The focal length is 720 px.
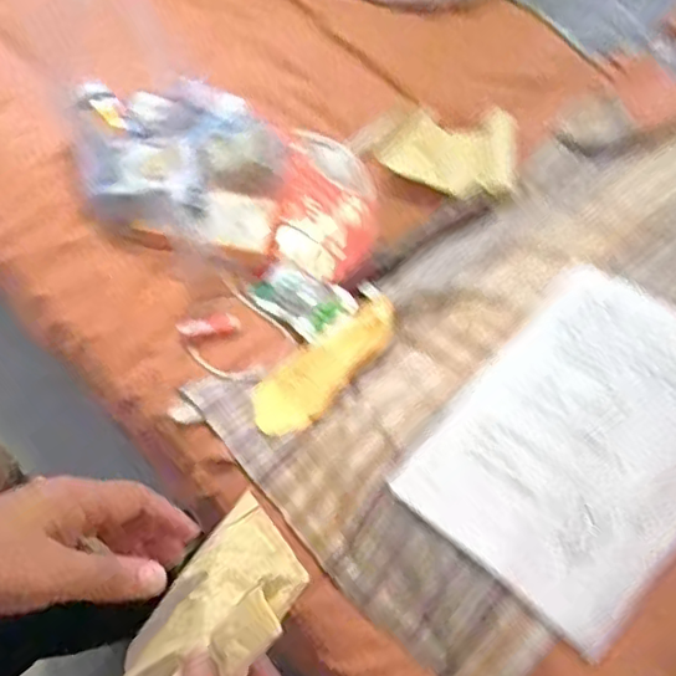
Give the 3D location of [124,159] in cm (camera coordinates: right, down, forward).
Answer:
(-24.1, -20.1, 81.4)

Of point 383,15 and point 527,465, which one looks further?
point 383,15

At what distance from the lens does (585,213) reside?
0.789m

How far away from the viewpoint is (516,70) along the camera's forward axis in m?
1.022

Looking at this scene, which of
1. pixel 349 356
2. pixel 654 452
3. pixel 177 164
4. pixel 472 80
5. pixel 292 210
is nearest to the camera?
pixel 654 452

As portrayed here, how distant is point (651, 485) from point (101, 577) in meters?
0.440

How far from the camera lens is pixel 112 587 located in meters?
0.361

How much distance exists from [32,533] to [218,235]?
19.82 inches

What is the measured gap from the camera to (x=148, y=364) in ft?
2.564

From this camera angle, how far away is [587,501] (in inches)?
23.37

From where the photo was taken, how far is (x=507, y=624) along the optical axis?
58.0cm

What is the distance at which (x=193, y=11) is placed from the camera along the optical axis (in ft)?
3.595

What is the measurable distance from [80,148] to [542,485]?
65.2 centimetres

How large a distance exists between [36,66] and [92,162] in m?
0.351

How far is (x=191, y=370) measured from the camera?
2.580ft

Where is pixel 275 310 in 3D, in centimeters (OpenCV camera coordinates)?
(-7.1, -3.2, 81.5)

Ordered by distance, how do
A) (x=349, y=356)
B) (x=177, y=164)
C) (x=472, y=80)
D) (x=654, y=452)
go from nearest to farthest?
(x=654, y=452), (x=349, y=356), (x=177, y=164), (x=472, y=80)

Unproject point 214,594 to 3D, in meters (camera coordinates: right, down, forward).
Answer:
(-0.073, 0.151, 0.425)

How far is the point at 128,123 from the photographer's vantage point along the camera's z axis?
2.853ft

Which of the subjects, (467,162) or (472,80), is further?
(472,80)

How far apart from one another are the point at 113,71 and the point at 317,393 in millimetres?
640

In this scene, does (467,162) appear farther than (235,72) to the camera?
No

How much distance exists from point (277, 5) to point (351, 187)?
0.374m
